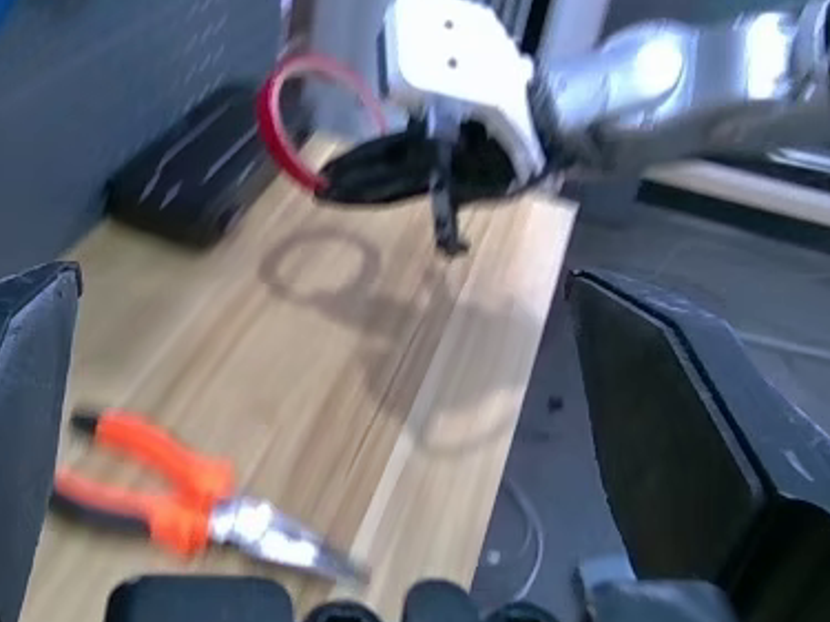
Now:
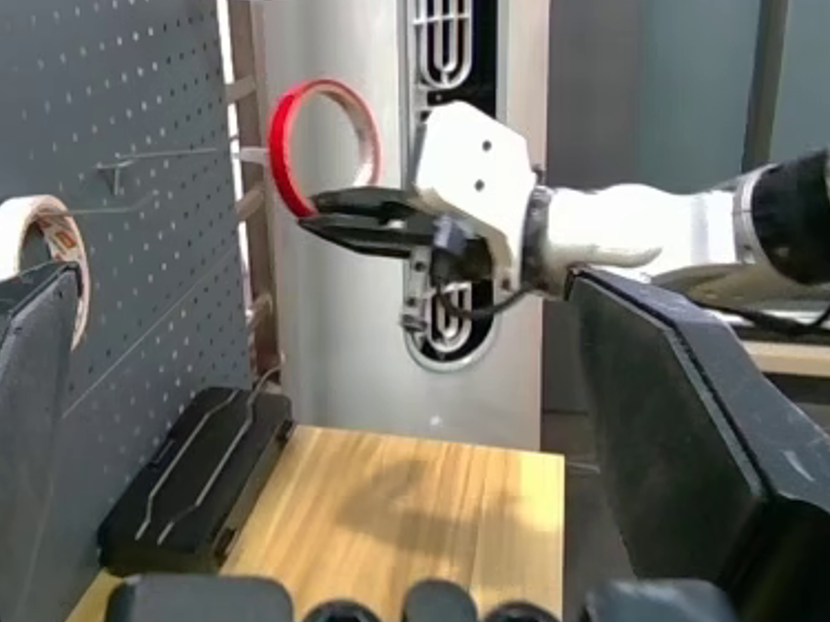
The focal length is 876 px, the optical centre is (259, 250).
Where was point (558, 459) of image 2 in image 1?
[569, 211]
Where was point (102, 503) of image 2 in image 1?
[112, 160]
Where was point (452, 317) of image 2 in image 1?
hidden
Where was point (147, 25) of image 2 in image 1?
out of view
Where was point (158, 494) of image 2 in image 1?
[168, 163]
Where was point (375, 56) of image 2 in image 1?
out of view
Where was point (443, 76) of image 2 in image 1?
out of view
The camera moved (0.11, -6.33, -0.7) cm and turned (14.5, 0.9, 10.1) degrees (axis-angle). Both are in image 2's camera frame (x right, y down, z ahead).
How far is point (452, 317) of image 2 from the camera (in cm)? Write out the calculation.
Match in image 1: hidden, so can't triangulate
Depth by eye ≈ 99.3 cm
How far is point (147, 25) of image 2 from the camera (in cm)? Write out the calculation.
Match in image 1: out of view, so can't triangulate
Depth by eye ≈ 62.4 cm
